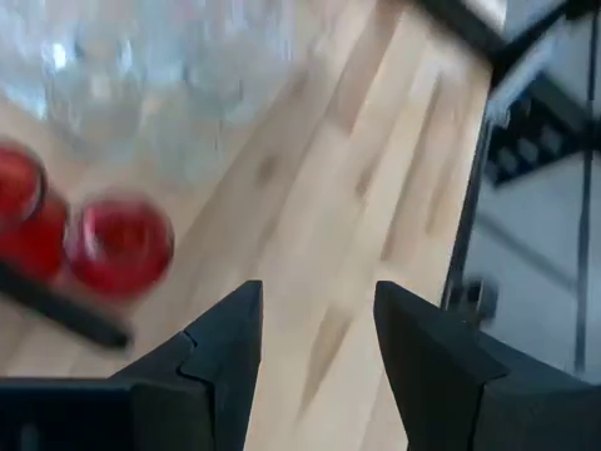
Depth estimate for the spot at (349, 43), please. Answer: 54.0 centimeters.
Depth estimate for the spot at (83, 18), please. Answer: 23.5 centimeters.
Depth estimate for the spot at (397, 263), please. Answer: 46.5 centimeters.
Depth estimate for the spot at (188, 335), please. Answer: 7.2 centimeters.
